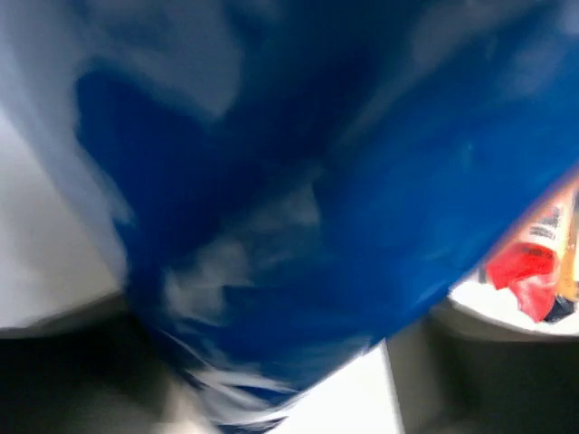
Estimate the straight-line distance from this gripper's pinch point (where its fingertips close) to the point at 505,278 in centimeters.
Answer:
23.0

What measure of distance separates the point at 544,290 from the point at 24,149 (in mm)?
362

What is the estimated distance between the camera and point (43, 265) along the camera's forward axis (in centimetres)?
12.8

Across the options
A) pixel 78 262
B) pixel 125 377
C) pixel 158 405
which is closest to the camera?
pixel 125 377

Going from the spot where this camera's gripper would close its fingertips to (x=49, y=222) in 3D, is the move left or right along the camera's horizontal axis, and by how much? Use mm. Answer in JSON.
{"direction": "left", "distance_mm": 85}

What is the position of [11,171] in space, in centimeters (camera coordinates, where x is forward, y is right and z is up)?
(12.0, -9.8, 1.5)

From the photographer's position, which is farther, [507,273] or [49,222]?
[507,273]

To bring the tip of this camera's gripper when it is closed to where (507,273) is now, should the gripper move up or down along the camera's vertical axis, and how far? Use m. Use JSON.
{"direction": "down", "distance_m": 0.030}

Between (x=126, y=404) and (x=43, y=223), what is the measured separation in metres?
0.07

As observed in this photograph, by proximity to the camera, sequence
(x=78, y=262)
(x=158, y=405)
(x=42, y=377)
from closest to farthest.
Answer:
1. (x=42, y=377)
2. (x=158, y=405)
3. (x=78, y=262)

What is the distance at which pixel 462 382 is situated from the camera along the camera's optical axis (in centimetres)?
7.0

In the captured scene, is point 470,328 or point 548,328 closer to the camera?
point 470,328

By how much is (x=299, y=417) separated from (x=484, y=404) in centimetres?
19.7

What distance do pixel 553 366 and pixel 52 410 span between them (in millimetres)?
85

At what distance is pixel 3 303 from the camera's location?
4.72 inches

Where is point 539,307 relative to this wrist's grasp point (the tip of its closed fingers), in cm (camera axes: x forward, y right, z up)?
(17.2, 22.8, -6.7)

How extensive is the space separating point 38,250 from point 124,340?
0.211ft

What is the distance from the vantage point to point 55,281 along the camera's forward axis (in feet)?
0.43

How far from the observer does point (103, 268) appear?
142 mm

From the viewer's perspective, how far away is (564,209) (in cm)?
30.2

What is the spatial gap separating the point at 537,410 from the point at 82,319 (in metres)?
0.09

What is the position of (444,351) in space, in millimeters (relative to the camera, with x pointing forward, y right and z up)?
(78, 32, -30)

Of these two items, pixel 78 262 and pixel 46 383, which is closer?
pixel 46 383

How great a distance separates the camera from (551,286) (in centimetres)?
29.7

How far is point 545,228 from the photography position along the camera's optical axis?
0.955ft

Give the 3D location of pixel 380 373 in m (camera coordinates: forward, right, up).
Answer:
(0.300, 0.070, -0.136)

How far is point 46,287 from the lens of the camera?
12.9 cm
